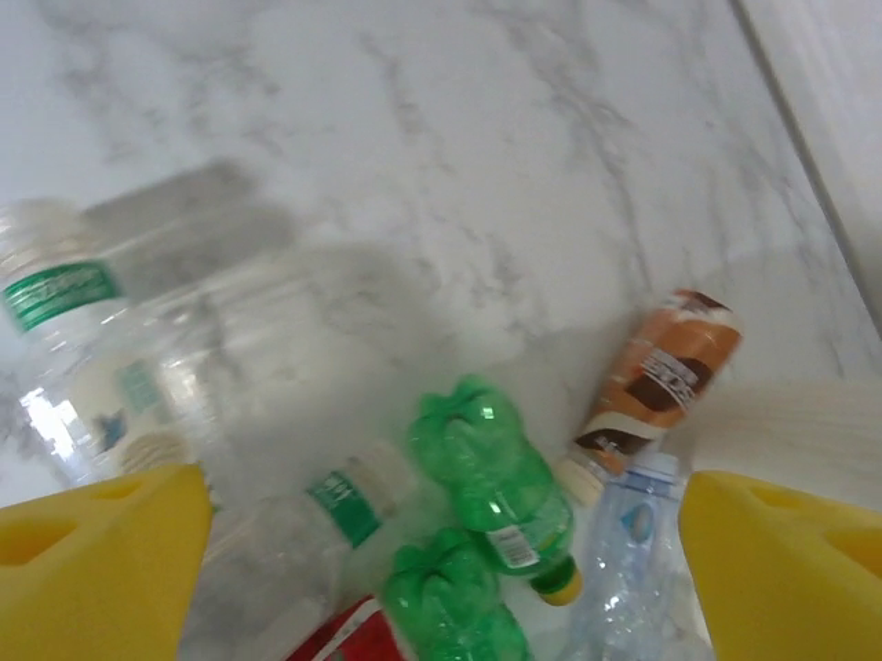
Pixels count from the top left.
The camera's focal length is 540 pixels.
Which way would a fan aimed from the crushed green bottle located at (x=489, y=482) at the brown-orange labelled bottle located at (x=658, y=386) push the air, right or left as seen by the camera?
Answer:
Right
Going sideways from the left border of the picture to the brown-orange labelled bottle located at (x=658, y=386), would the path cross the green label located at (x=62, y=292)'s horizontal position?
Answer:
Yes
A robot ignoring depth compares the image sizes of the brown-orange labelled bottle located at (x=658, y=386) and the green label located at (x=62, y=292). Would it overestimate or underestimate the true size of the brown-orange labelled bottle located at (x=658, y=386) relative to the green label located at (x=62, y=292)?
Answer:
Underestimate
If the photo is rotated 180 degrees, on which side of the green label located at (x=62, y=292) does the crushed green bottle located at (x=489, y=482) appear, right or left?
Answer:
Left
